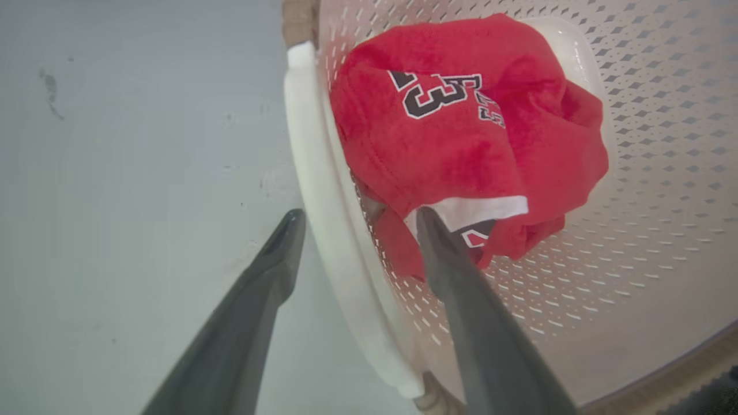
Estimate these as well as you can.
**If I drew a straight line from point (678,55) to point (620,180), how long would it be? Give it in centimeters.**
11.1

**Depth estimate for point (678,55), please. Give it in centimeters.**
21.8

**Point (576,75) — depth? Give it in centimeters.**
29.5

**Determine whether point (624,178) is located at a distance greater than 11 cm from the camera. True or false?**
True.

